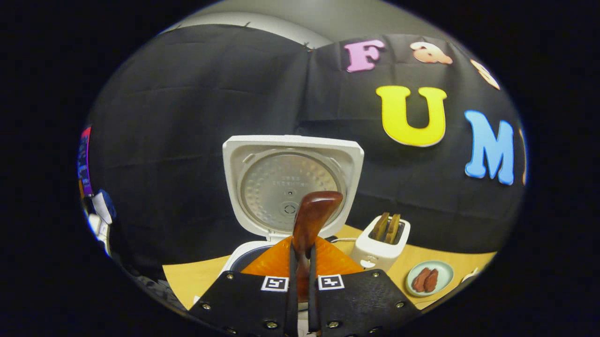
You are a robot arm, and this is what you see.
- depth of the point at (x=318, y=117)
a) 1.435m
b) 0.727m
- b
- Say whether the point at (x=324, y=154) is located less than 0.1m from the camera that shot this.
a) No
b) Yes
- a
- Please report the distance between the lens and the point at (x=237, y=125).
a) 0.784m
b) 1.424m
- a
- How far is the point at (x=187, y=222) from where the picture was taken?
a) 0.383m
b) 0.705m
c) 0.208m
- b
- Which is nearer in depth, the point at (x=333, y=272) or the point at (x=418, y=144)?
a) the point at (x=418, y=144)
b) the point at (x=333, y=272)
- b
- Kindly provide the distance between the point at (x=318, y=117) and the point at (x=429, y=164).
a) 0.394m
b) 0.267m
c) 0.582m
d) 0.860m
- c
